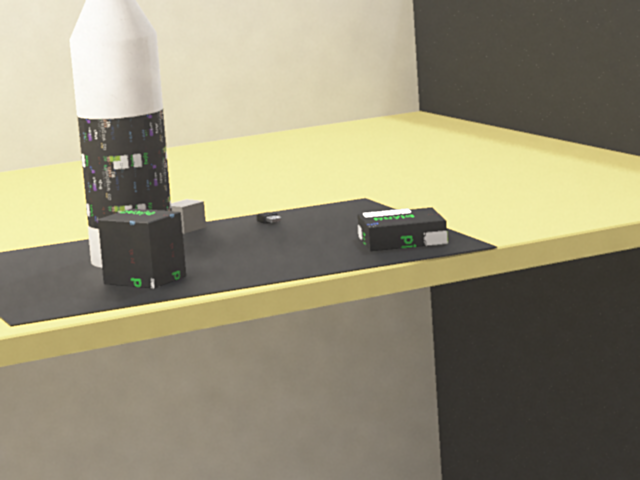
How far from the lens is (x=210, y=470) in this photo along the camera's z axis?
9.628 ft

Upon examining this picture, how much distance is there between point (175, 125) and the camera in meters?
2.826

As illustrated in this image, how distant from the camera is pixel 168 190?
2.094 metres

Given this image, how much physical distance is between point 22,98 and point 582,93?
2.439 ft

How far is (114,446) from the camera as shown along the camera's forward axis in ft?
9.388

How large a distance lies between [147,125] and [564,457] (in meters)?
0.973

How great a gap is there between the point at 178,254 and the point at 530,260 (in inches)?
14.28

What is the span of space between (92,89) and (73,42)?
0.052 metres

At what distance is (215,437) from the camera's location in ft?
9.613

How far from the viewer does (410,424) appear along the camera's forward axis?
307.3 centimetres

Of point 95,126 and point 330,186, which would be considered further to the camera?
point 330,186

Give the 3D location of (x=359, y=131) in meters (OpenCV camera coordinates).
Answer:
(0.055, -0.152, 2.849)

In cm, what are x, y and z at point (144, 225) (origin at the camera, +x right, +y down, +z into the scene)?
(-17.0, -1.4, 196.6)

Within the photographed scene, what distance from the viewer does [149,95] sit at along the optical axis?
205.5cm

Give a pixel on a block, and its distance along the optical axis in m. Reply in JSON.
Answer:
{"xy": [191, 214], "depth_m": 2.234}

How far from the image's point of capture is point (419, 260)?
2.024m

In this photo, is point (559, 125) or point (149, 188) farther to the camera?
point (559, 125)

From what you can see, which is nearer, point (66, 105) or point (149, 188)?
point (149, 188)
